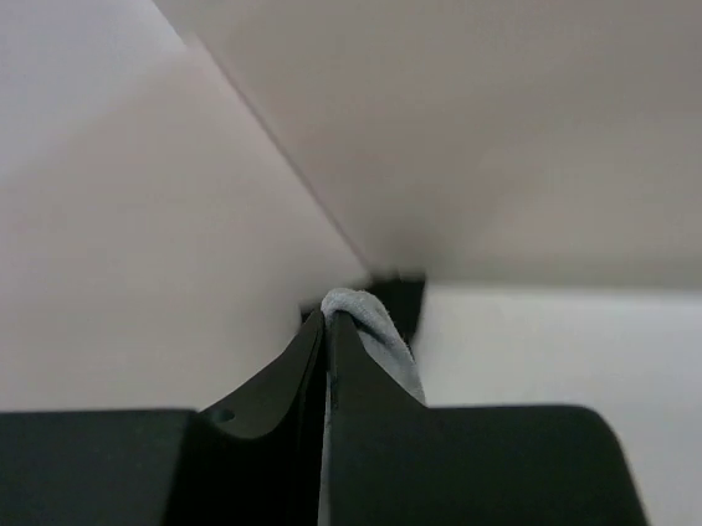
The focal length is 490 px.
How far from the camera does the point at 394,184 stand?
2.544 feet

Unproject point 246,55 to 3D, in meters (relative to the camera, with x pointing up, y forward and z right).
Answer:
(0.330, 0.768, -0.166)

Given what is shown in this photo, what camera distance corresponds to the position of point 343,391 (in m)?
0.086

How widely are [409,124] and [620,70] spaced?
0.273 metres

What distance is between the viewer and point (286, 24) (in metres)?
0.667

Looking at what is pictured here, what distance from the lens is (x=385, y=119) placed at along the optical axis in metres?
0.680

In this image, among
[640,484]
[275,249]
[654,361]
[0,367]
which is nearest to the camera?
[640,484]

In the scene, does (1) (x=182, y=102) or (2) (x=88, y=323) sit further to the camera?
(1) (x=182, y=102)

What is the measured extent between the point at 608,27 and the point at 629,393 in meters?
0.360

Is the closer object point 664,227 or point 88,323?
point 664,227

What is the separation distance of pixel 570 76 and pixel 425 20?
16.7 centimetres

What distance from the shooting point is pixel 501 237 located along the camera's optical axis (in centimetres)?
71.6

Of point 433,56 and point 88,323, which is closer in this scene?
point 433,56

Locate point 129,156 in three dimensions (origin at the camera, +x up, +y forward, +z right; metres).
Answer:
(0.163, 0.742, -0.339)

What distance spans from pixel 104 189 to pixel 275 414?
747 millimetres

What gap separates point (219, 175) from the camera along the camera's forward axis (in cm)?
84.0

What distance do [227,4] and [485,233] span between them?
0.508 meters

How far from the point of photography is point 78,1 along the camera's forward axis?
700 mm

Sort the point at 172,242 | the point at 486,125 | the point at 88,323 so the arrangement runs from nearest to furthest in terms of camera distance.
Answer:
the point at 486,125 < the point at 88,323 < the point at 172,242

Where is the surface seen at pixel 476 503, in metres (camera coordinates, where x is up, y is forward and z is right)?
(-0.015, 0.030, 0.008)

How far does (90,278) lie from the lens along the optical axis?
0.708 metres

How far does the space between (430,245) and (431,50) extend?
360 mm

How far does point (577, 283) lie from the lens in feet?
2.180
